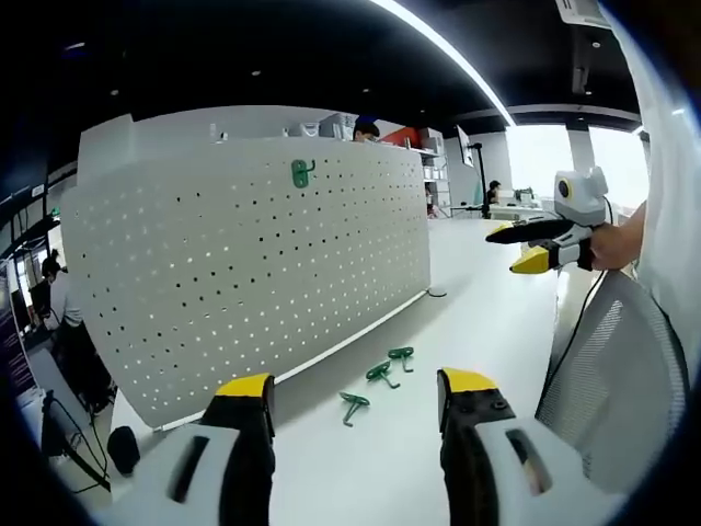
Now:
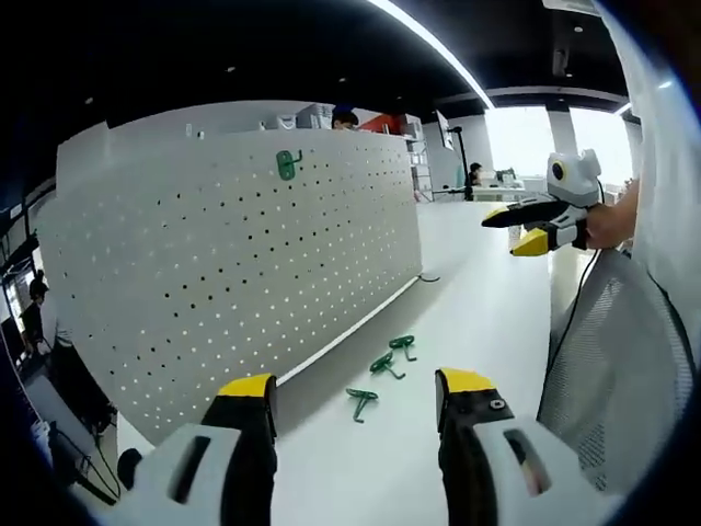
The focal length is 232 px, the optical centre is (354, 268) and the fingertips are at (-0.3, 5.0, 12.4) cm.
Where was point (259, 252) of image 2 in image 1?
[268, 254]
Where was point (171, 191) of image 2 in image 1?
[190, 189]
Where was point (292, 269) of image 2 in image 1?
[300, 272]
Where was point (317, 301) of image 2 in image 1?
[321, 306]
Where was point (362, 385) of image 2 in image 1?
[357, 391]
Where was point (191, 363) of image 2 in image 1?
[193, 351]
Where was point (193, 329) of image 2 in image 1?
[199, 320]
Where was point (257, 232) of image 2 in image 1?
[268, 235]
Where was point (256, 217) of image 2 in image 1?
[268, 221]
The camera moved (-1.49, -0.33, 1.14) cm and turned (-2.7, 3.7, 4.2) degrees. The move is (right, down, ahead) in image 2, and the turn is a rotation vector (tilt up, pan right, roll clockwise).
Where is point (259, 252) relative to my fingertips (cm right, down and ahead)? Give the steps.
Match in image 1: (268, 254)
Lens distortion: too large to triangulate
Depth by eye ≈ 28.9 cm
Right of the camera ≈ -12.6 cm
Down from the camera ≈ -2.1 cm
From the fingertips = (right, down, depth) − fingertips = (-12.6, -2.1, 28.9) − (-0.3, 5.0, 12.4) = (-12.3, -7.1, 16.5) cm
Is that point where the fingertips would close? no
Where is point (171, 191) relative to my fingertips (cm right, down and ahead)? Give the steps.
Match in image 1: (190, 189)
Lens distortion: too large to triangulate
Depth by eye ≈ 19.2 cm
Right of the camera ≈ -20.8 cm
Down from the camera ≈ -8.7 cm
From the fingertips = (right, down, depth) − fingertips = (-20.8, -8.7, 19.2) − (-0.3, 5.0, 12.4) = (-20.5, -13.7, 6.8) cm
Is that point where the fingertips would close? no
